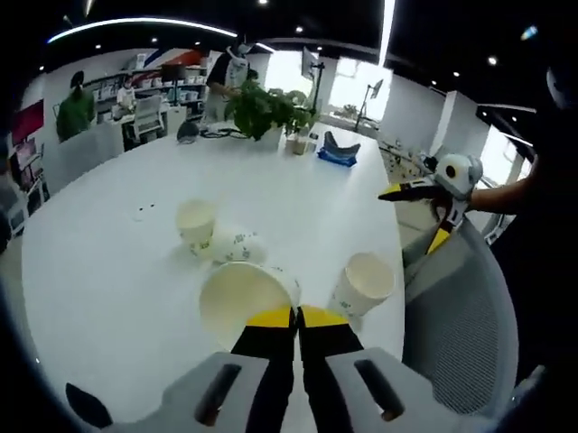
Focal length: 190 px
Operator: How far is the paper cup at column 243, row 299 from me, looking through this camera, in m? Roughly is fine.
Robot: 0.12 meters
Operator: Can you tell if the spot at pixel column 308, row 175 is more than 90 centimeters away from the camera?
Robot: no
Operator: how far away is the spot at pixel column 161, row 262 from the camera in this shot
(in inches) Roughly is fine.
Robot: 11 inches
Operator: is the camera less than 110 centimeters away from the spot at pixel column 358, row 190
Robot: yes
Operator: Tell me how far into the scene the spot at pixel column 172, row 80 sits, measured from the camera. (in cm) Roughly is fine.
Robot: 249 centimeters
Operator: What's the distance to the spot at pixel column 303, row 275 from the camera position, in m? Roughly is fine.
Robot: 0.32 meters
